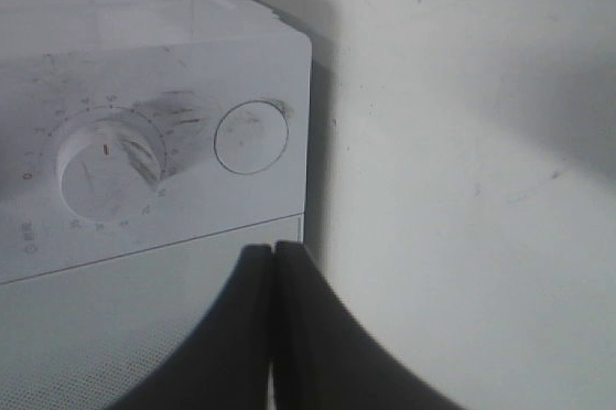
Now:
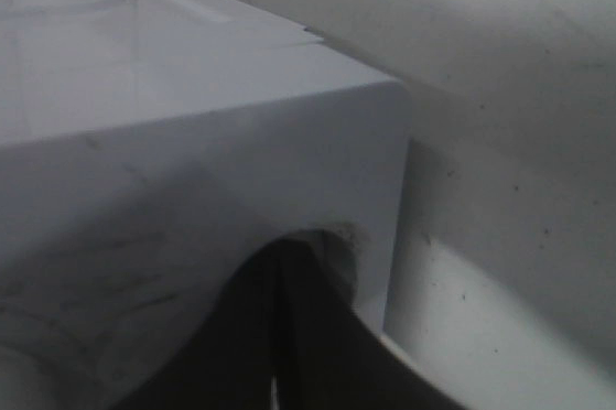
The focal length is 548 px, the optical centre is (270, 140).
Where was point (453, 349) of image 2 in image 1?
[344, 179]
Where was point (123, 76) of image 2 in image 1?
[180, 29]
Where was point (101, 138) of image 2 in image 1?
[170, 47]
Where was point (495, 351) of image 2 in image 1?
[357, 172]
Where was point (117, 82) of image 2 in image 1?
[177, 30]
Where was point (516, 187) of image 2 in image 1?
[360, 86]
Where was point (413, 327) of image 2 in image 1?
[330, 174]
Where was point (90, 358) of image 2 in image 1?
[164, 140]
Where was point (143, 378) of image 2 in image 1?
[185, 155]
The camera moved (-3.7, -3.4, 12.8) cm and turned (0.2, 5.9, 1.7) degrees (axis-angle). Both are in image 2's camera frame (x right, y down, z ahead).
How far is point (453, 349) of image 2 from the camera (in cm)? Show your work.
Same point in image 1: (344, 179)
Lens distortion: small
With the camera's turn undone = (344, 179) rotated by (-0.2, -5.9, -1.7) degrees = (288, 179)
Parallax in y = 179 - 349 = -170 px
Pixels from centre = 179 - 140 = 39 px
Depth = (focal length * move down - pixels from centre * move ahead) / parallax = (548 * (-3.4) - 39 * 12.8) / (-170) = (-1863.2 - 499.2) / (-170) = -2362.4 / (-170) = 13.9 cm
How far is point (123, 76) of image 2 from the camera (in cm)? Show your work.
Same point in image 1: (180, 29)
Lens distortion: small
With the camera's turn undone = (180, 29) rotated by (-0.2, -5.9, -1.7) degrees = (118, 32)
Parallax in y = 32 - 76 = -44 px
Pixels from centre = 32 - 140 = -108 px
Depth = (focal length * move down - pixels from centre * move ahead) / parallax = (548 * (-3.4) - (-108) * 12.8) / (-44) = (-1863.2 - (-1382.4)) / (-44) = -480.8 / (-44) = 10.9 cm
